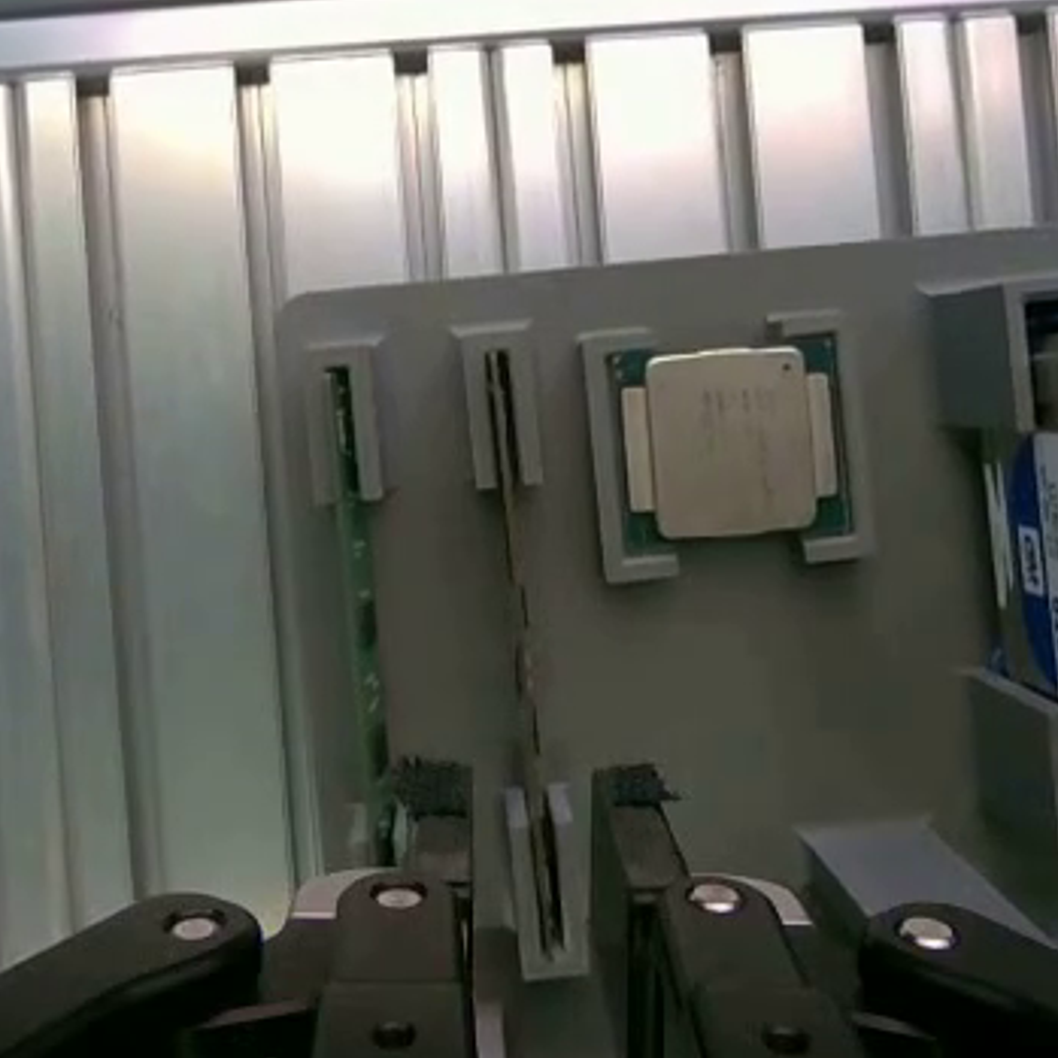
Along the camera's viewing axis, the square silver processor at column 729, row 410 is 27.8 centimetres out.
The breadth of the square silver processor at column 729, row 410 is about 3.7 centimetres.
